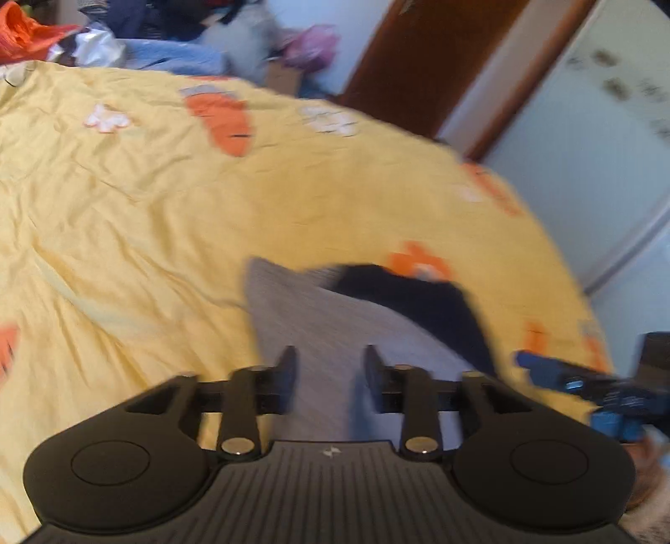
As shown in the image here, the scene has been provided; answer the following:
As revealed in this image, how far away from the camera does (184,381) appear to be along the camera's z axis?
0.301 ft

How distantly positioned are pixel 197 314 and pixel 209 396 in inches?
5.22

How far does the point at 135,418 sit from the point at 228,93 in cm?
47.9

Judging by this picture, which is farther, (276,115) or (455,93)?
(455,93)

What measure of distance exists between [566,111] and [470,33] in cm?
139.4

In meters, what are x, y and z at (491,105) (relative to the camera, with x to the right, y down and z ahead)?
(1.216, -1.303, 1.870)

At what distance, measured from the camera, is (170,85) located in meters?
0.36

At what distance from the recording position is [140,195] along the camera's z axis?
0.24 meters

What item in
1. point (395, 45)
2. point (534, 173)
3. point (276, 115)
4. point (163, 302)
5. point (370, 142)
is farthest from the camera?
point (395, 45)

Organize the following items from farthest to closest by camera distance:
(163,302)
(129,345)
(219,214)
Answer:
(219,214), (163,302), (129,345)

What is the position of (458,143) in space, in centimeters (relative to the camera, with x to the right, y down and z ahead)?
(103.2, -108.7, 221.3)

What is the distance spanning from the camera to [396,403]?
9.7 cm

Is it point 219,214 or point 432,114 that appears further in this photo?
point 432,114

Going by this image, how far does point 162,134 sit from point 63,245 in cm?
17.8

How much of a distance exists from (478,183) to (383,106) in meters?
1.86

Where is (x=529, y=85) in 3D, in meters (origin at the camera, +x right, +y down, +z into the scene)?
(0.869, -0.840, 0.962)

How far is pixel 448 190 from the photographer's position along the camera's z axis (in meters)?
0.51

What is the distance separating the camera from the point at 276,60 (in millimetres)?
1423

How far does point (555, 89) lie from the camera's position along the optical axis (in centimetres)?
87.7

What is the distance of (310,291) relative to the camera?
0.24m

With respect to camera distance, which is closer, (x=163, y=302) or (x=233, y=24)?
(x=163, y=302)

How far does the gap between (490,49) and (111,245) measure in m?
2.73

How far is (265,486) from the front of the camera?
46mm
